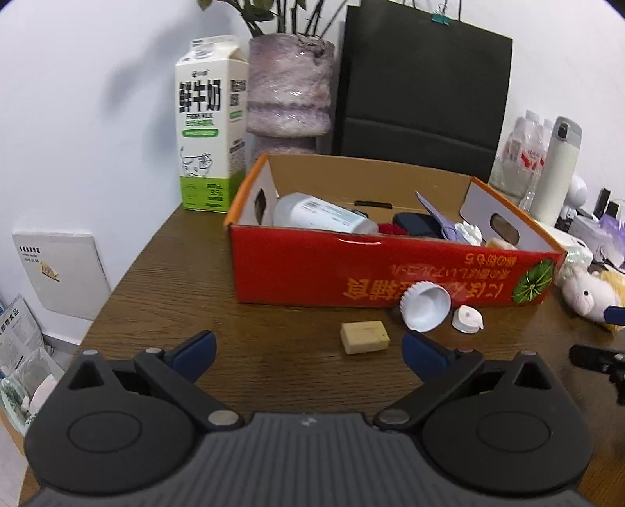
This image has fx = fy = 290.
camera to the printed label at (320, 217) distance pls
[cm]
23.1cm
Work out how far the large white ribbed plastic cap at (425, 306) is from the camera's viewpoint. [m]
0.216m
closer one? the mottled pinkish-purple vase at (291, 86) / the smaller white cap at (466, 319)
The smaller white cap
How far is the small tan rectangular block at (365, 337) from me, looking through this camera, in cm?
19.9cm
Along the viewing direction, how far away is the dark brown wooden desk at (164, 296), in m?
0.231m
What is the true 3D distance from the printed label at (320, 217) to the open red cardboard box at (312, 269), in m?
0.046m
